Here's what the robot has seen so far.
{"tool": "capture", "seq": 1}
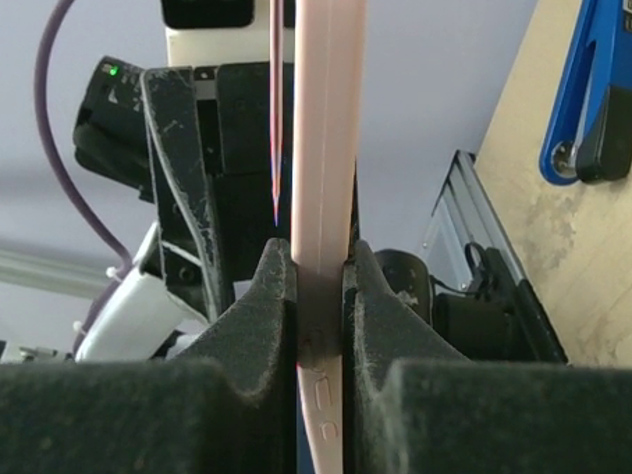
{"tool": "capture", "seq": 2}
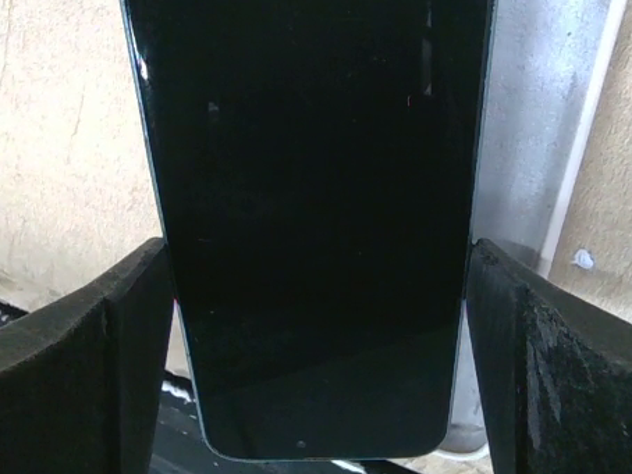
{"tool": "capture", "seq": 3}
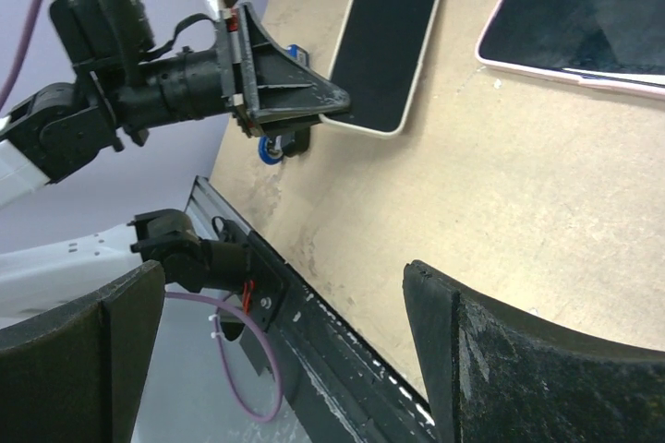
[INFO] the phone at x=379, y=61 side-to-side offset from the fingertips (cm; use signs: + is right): 8.8
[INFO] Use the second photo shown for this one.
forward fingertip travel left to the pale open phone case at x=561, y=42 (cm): 2.7
